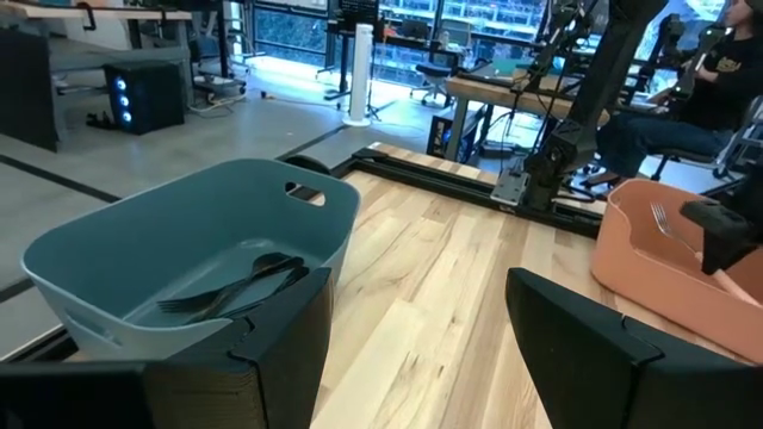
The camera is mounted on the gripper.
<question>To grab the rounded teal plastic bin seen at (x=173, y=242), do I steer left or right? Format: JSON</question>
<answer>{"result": "left"}</answer>
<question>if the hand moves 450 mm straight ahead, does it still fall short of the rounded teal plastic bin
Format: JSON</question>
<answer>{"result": false}</answer>
